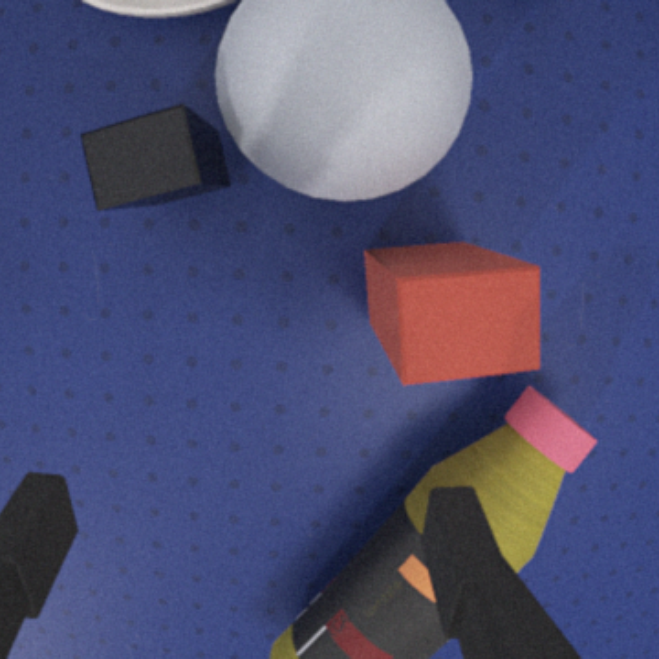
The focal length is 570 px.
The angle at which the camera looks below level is 76 deg.
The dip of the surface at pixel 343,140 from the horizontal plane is 37 deg.
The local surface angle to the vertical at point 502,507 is 59 deg.
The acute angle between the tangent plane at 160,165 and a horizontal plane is 0 deg.
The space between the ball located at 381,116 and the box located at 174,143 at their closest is 0.6 cm.
